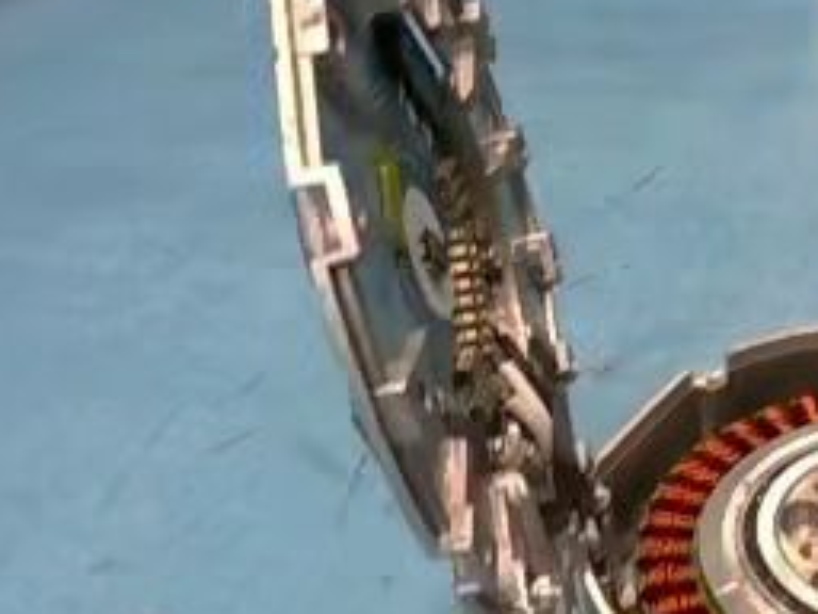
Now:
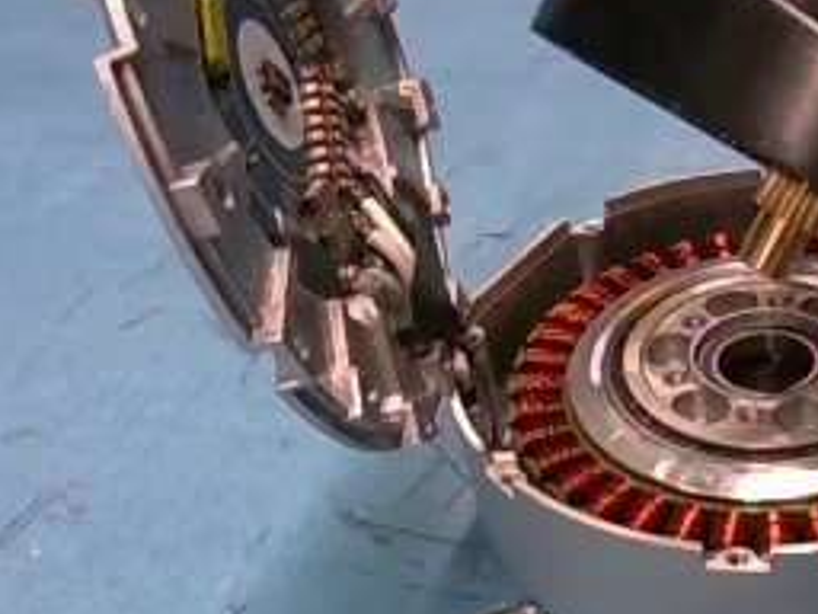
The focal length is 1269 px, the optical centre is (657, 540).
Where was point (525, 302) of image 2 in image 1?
[649, 460]
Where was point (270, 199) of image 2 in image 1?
[436, 381]
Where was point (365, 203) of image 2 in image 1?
[503, 366]
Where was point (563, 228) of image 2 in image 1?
[686, 381]
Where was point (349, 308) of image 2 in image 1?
[507, 489]
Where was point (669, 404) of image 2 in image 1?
[808, 580]
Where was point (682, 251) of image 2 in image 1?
[806, 406]
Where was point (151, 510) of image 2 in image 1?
out of view
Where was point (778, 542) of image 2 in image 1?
out of view
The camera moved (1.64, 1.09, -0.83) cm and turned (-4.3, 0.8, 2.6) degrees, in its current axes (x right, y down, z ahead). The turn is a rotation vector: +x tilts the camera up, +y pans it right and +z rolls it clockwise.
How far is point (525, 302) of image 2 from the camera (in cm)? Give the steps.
Same point in image 1: (649, 460)
Lens distortion: small
Corrected for the turn = (649, 460) rotated by (4.3, -0.8, -2.6) degrees = (625, 365)
Disparity in x = 625 − 525 = 100 px
Pixels from centre = 625 − 657 = -32 px
Depth = (focal length × move right − pixels from centre × move ahead) ÷ disparity = (1269 × 1.64 − (-32) × (-0.83)) ÷ 100 = (2081.16 − 26.56) ÷ 100 = 2054.6 ÷ 100 = 20.5 cm
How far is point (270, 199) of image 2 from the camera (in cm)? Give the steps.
Same point in image 1: (436, 381)
Lens distortion: small
Corrected for the turn = (436, 381) rotated by (4.3, -0.8, -2.6) degrees = (406, 293)
Disparity in x = 406 − 270 = 136 px
Pixels from centre = 406 − 657 = -251 px
Depth = (focal length × move right − pixels from centre × move ahead) ÷ disparity = (1269 × 1.64 − (-251) × (-0.83)) ÷ 136 = (2081.16 − 208.33) ÷ 136 = 1872.83 ÷ 136 = 13.8 cm
